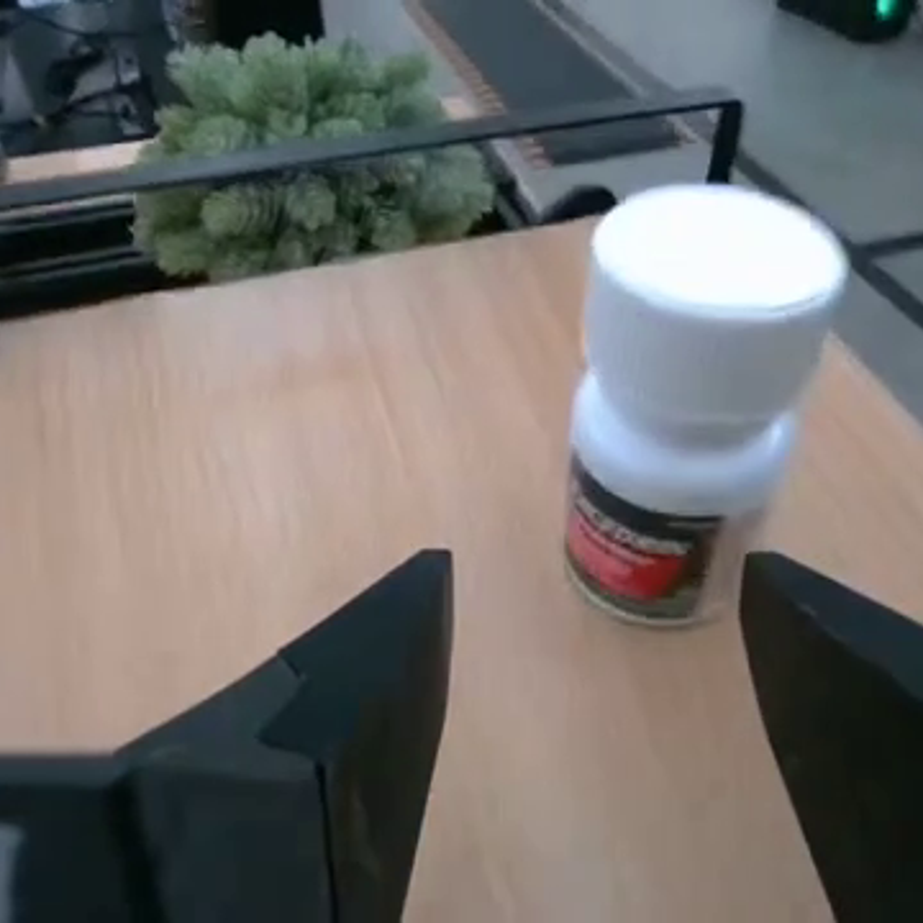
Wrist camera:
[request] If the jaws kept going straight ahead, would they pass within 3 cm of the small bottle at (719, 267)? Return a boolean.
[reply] False
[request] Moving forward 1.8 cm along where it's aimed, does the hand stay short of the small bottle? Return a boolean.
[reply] False
